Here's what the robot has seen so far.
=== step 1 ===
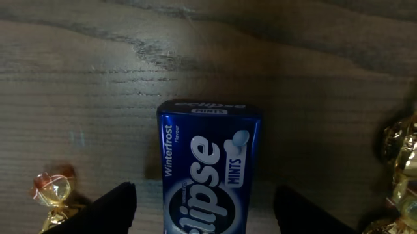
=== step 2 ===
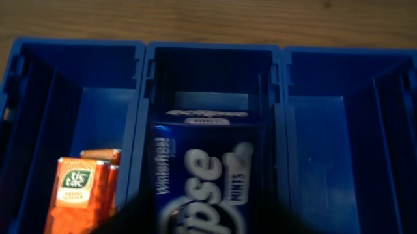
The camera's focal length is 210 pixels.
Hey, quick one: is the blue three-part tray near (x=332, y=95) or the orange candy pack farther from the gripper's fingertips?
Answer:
the blue three-part tray
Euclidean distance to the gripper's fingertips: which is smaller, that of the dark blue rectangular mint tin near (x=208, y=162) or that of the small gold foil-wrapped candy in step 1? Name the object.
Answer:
the dark blue rectangular mint tin
